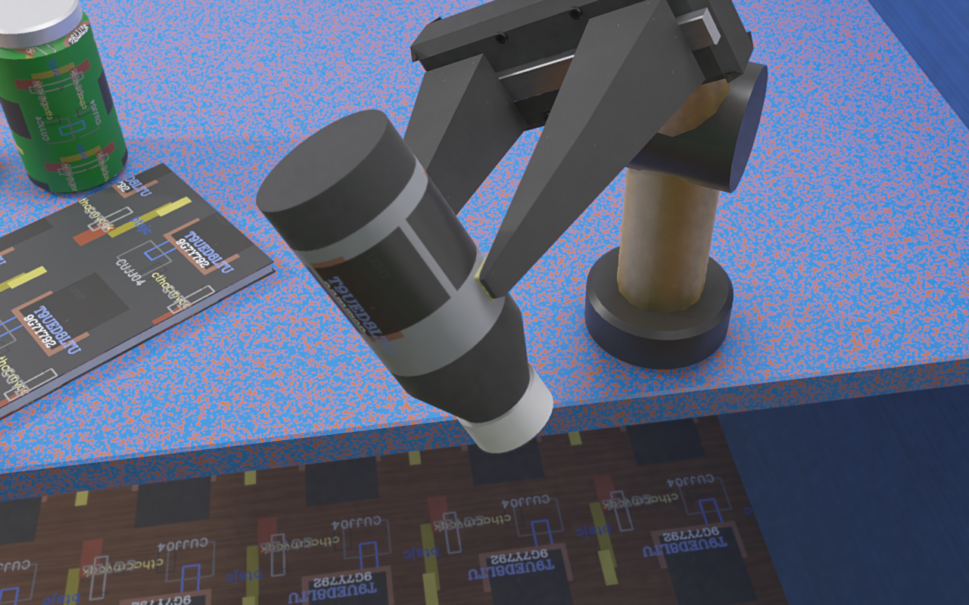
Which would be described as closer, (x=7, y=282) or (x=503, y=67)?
(x=503, y=67)

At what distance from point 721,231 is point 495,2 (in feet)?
1.375

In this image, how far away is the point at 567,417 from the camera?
2.323 ft

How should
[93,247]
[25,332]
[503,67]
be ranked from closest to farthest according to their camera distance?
[503,67] < [25,332] < [93,247]

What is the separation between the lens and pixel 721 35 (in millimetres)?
393

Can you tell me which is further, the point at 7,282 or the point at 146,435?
the point at 7,282

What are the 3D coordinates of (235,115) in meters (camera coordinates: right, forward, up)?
(-0.208, 0.935, 0.156)

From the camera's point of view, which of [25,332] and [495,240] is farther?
[25,332]

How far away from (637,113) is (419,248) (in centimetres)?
10.0

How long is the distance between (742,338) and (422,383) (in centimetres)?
44.0

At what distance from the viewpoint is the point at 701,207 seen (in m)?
0.652

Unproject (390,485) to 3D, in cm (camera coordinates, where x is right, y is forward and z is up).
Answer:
(-13.6, 161.6, -26.5)

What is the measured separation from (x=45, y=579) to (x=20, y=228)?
2.811 feet

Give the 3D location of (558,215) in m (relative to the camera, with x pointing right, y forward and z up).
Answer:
(0.023, 0.347, 0.027)

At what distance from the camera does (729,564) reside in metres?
1.512

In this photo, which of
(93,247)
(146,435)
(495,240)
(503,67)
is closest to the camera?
(495,240)

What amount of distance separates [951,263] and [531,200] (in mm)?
545

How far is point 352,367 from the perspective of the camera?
0.726m

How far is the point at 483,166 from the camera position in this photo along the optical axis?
41.8 centimetres

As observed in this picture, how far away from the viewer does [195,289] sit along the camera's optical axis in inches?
30.20

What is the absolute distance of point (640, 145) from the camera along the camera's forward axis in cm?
37.2

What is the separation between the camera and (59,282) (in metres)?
0.775

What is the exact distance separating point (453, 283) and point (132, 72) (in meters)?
0.751
